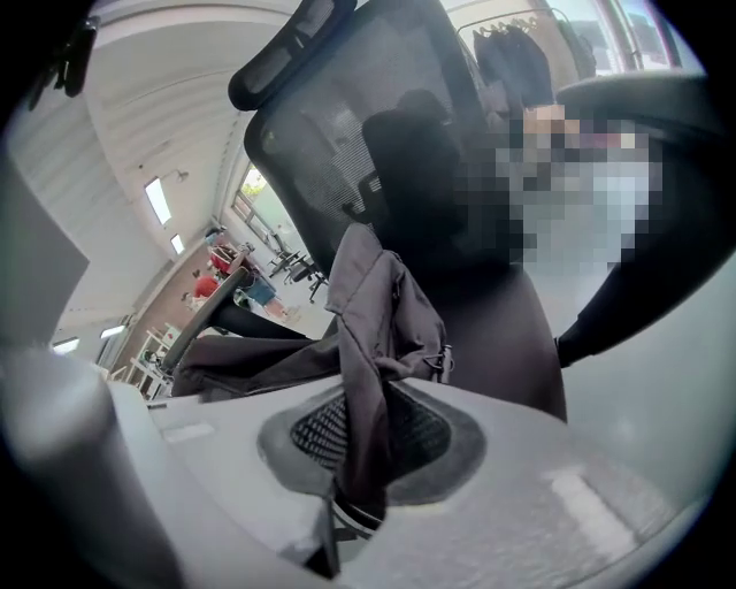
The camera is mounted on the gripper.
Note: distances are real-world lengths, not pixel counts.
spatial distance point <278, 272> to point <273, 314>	2.34 meters
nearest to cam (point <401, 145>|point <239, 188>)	Point <401, 145>
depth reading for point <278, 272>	4.27 meters
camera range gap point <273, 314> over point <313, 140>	2.05 meters
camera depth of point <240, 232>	4.10 meters
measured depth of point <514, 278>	0.29 meters
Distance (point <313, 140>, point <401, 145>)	0.19 meters
